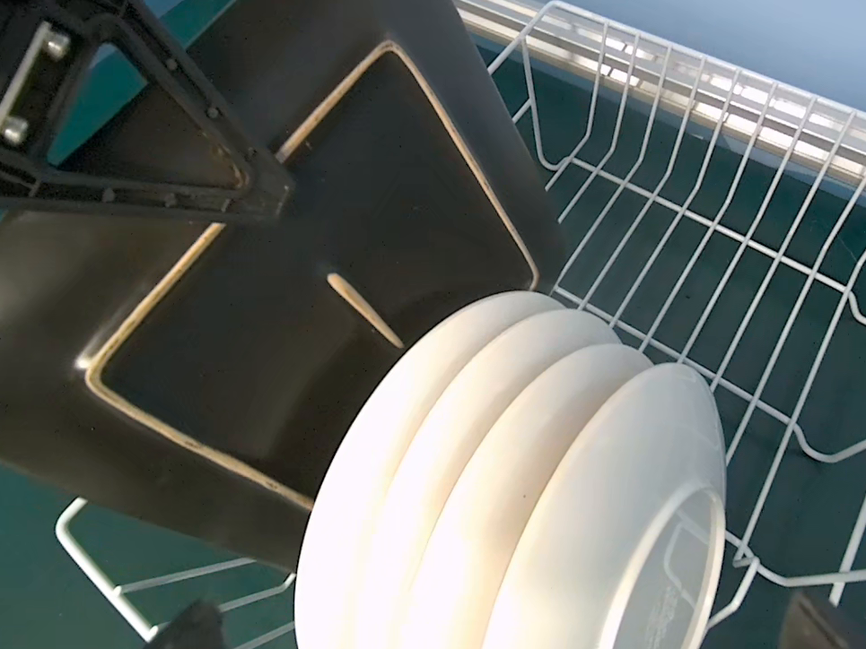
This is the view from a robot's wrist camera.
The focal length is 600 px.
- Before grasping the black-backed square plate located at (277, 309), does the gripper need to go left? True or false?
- true
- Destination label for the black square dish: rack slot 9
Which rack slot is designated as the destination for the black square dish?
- The black square dish is designated for rack slot 9.
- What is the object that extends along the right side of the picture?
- A white wire dish rack
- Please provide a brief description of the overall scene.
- A white wire dish rack stands on a dark green surface and holds a large black square dish alongside a row of four round white dishes. Part of a black mechanical gripper is visible at the upper left. Bright light falls on the white dishes and on a shiny metallic strip behind the rack.
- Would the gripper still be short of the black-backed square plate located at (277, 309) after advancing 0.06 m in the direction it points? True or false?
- true
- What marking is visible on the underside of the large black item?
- It has a pale tan, rounded square outline with a short raised line of the same colour near the middle.
